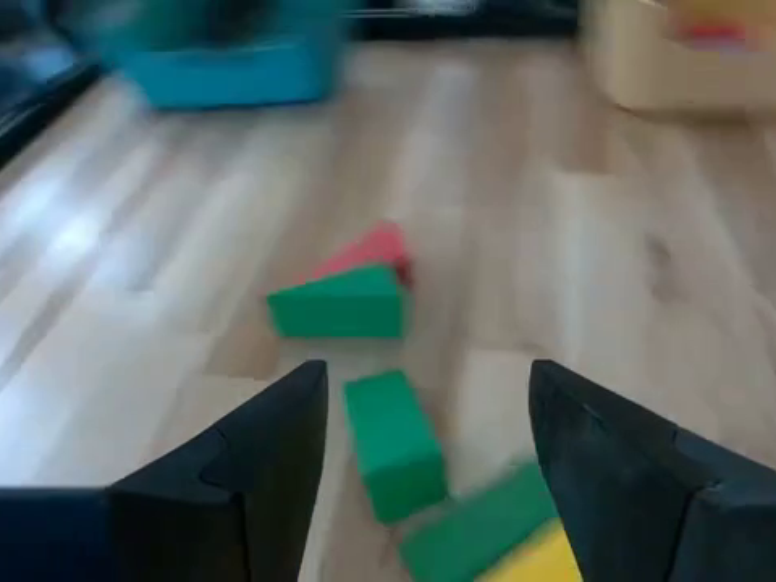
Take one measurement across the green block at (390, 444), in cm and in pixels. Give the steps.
True size: about 3.0 cm
Edge pixels: (358, 457), (433, 429)
Apparent size = sqrt((433 - 358)^2 + (457 - 429)^2) = 80 px
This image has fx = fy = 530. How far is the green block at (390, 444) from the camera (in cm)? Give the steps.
Depth = focal length * true size / apparent size = 530 * 3.0 / 80 = 19.9 cm
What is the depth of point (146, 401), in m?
0.245
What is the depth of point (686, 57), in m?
0.323
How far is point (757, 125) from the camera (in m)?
0.344
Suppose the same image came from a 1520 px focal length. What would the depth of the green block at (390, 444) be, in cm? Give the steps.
Depth = focal length * true size / apparent size = 1520 * 3.0 / 80 = 57.0 cm
